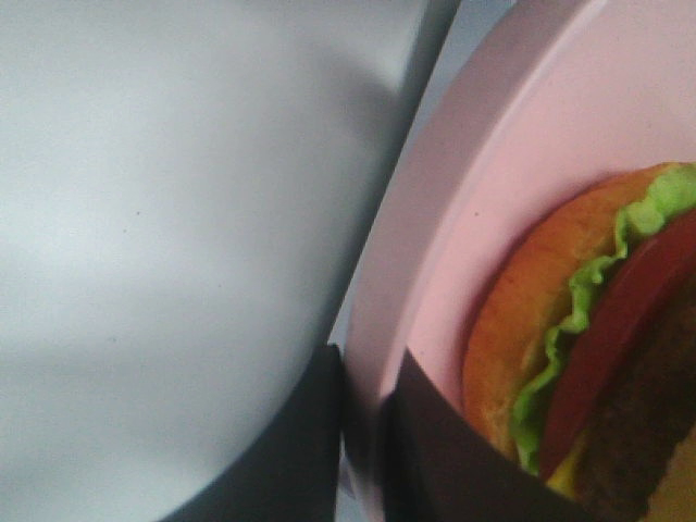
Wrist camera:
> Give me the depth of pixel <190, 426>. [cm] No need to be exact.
22 centimetres
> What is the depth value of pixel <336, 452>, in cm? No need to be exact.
9 centimetres
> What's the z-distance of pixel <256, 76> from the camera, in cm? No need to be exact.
20 centimetres
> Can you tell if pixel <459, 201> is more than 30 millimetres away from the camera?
yes
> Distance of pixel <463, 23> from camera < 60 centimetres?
yes
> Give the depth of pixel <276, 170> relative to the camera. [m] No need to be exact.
0.22 metres
